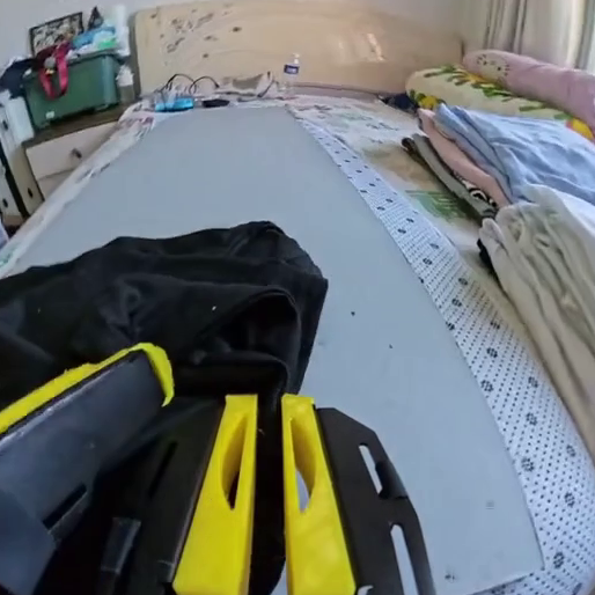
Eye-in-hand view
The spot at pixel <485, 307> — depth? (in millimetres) 419
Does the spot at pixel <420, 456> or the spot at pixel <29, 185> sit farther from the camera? spot at pixel <29, 185>
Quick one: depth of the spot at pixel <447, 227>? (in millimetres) 626
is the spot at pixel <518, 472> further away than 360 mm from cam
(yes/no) No
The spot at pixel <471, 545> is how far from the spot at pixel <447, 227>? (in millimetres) 576
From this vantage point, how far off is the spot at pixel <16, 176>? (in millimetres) 1718
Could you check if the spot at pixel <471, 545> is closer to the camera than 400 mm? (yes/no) Yes
